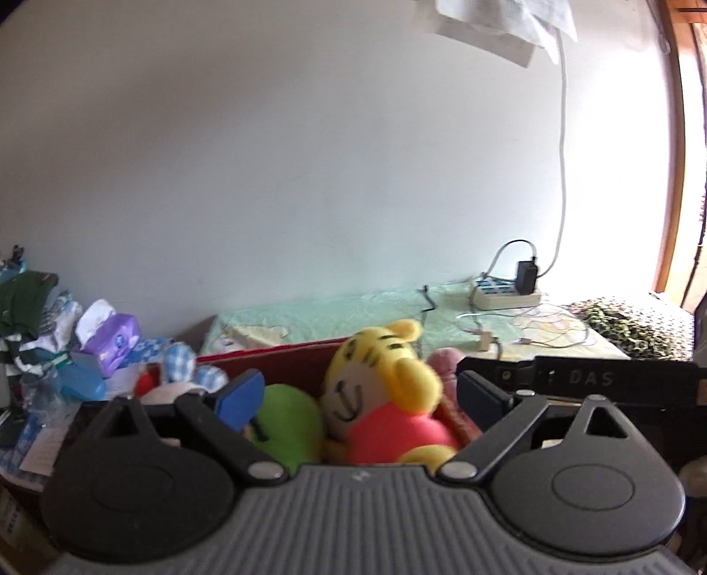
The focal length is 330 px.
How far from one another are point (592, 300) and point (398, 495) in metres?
1.154

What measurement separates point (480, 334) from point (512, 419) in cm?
46.2

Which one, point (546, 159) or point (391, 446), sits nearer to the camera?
point (391, 446)

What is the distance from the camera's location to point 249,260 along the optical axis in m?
0.660

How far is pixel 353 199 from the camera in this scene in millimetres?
658

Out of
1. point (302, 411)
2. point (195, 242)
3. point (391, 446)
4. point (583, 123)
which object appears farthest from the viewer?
point (583, 123)

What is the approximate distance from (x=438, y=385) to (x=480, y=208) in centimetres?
60.2

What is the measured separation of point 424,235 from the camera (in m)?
0.725

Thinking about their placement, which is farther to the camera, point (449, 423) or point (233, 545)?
point (449, 423)

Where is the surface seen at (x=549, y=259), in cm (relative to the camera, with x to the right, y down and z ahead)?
(52.8, -9.7, 83.5)

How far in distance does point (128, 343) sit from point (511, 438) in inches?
27.34

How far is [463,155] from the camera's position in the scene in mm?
667

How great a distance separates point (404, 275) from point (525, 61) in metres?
0.534

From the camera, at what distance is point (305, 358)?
1.075ft

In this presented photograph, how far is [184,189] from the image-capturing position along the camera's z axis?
56.8cm

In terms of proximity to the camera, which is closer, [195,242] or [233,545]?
[233,545]

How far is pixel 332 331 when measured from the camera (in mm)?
604

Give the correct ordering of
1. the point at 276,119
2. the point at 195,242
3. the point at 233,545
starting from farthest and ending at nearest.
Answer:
the point at 195,242, the point at 276,119, the point at 233,545

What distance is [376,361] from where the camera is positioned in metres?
0.260

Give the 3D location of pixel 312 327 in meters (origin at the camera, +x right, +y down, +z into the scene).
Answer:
(-0.099, 0.065, 0.618)

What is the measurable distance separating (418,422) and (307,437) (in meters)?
0.089

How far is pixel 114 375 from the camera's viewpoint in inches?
18.32

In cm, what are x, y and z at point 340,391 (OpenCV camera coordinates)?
(-2.1, 8.4, 27.3)
